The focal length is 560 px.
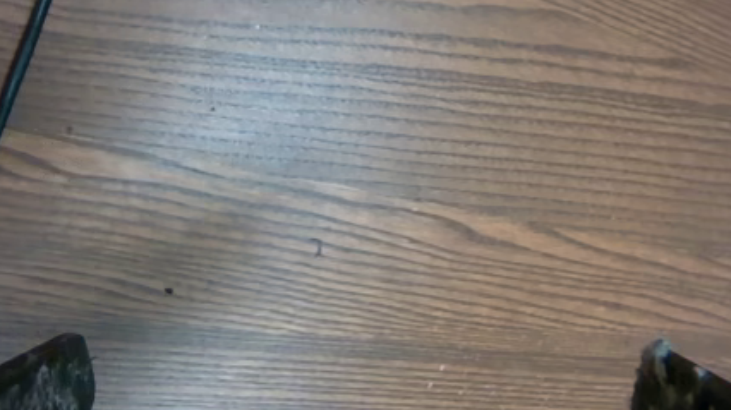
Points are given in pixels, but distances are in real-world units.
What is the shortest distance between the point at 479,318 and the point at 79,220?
20.3 cm

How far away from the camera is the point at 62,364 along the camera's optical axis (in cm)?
8.8

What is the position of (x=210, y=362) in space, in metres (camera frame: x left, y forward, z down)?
(0.070, 0.254, 0.071)

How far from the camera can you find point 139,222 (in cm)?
23.5

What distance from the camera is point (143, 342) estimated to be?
0.242 m

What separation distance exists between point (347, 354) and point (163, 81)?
0.154 m

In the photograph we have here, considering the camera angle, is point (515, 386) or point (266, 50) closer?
point (266, 50)

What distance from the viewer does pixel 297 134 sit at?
25.6cm

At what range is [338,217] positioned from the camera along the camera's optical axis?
269 mm

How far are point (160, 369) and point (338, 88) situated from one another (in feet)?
0.487

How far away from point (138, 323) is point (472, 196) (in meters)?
0.173

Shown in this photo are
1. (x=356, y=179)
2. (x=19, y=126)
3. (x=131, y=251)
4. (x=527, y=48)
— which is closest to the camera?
(x=19, y=126)

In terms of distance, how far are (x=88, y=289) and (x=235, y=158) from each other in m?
0.080

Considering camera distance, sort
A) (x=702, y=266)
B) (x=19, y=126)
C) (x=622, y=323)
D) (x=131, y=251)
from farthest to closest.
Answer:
(x=702, y=266)
(x=622, y=323)
(x=131, y=251)
(x=19, y=126)

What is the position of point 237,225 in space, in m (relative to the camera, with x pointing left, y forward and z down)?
(0.057, 0.251, 0.009)

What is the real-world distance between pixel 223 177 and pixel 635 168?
247mm

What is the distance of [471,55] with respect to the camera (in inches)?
11.26

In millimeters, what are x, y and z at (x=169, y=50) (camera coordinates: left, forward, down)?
(83, 231, -65)

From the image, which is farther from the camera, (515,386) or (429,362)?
(515,386)

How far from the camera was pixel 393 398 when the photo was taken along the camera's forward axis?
293 mm

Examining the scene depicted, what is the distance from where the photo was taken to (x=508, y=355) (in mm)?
319

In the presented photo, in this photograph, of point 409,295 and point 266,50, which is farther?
point 409,295

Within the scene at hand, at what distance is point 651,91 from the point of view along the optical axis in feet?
1.105
